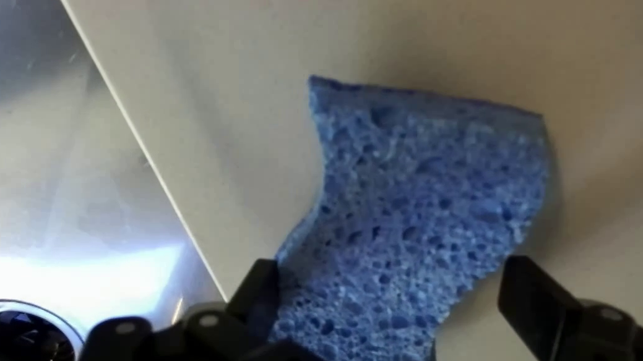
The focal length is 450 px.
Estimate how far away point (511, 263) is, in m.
0.15
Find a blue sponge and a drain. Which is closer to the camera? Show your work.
Blue sponge: at (414, 224), depth ~ 13.3 cm
Drain: at (18, 345), depth ~ 43.7 cm
Comparison: 13.3 < 43.7
Closer: blue sponge
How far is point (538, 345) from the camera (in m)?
0.10
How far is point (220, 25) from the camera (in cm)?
12.9
